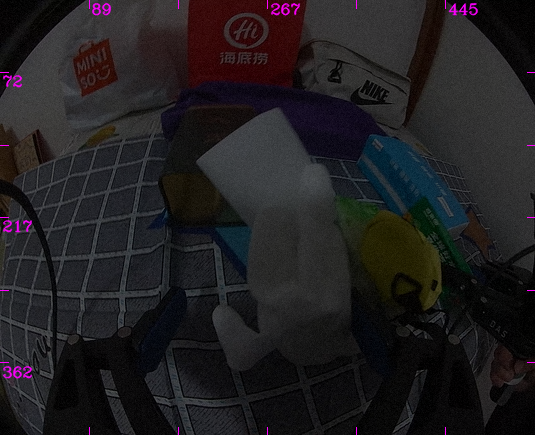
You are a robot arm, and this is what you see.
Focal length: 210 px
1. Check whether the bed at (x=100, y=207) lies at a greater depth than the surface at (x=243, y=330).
yes
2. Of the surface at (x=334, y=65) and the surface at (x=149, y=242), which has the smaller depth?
the surface at (x=149, y=242)
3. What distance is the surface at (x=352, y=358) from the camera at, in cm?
12.0 centimetres
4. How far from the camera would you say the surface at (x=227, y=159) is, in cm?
9.2 centimetres
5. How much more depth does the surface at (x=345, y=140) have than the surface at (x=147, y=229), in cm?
8.0 centimetres
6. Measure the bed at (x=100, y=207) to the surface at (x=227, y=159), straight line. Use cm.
17.1 centimetres
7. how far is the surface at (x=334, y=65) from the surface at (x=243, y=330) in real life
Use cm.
52.0 centimetres
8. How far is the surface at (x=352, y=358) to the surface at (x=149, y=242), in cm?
18.4 centimetres
